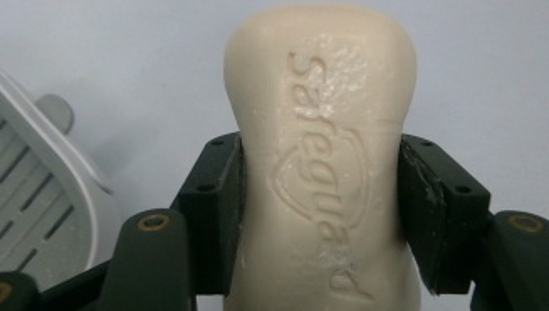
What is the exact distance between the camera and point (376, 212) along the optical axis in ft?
0.29

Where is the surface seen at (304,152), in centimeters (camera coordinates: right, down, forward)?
(0.8, -0.1, 8.9)

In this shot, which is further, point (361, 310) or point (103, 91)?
point (103, 91)

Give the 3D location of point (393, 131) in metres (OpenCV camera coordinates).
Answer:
(0.031, -0.006, 0.093)

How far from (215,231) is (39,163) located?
11.4 centimetres

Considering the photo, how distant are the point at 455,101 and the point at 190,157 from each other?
0.15 m

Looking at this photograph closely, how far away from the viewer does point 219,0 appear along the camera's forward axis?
0.21 meters

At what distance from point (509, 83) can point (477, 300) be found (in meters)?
0.17

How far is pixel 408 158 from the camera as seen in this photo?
0.09 meters

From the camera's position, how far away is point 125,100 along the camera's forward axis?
0.20 m

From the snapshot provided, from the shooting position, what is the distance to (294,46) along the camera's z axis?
0.09 metres

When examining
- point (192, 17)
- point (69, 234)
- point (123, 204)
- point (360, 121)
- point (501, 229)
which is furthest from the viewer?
point (192, 17)

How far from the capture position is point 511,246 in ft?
0.21

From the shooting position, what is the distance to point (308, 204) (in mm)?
89

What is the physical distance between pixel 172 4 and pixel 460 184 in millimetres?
194

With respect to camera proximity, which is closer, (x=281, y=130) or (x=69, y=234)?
(x=281, y=130)

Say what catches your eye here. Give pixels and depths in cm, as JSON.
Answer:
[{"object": "grey slotted soap dish", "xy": [2, 180], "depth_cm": 15.8}]

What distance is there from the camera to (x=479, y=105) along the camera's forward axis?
196mm
